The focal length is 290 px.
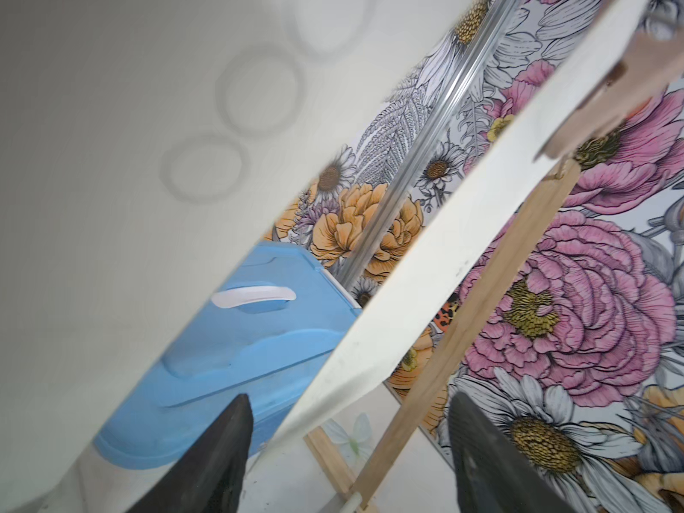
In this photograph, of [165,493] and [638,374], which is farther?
[638,374]

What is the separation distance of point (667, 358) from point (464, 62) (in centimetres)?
62.0

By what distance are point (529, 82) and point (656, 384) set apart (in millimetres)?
543

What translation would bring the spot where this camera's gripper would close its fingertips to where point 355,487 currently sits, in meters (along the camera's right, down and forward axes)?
(0.016, 0.247, 0.304)

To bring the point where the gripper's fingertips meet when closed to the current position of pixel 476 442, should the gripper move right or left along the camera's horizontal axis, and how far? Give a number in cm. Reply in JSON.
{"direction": "right", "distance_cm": 3.1}

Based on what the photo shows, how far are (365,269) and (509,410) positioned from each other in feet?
1.421

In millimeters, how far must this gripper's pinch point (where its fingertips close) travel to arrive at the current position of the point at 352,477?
409

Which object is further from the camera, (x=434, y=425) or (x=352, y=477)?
(x=434, y=425)

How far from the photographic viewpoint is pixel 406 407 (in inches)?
13.71

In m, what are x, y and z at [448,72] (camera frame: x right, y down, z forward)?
(0.234, -0.378, 0.611)

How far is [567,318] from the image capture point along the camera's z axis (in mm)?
509

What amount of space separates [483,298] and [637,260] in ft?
1.246

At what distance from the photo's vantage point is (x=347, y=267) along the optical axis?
786 millimetres

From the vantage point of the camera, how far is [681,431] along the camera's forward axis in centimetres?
41.7

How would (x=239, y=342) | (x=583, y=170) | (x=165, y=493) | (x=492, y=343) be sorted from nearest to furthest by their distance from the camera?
(x=165, y=493) → (x=239, y=342) → (x=583, y=170) → (x=492, y=343)

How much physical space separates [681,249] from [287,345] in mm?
601

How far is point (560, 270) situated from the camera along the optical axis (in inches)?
20.37

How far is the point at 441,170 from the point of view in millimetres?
668

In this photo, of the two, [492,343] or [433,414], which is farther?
[433,414]

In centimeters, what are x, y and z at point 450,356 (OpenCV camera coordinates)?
(12.0, 10.2, 31.3)

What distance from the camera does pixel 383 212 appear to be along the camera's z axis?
733 mm

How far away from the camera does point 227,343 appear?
0.279 m

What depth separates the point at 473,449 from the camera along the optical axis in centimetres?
7.8

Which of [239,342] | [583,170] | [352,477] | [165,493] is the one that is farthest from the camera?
[583,170]

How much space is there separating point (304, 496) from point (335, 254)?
460 millimetres

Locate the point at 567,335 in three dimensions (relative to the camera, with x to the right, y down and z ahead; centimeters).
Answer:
(41.1, 13.4, 50.9)

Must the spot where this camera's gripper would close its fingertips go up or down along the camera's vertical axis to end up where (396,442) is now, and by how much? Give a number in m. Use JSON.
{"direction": "down", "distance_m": 0.165}
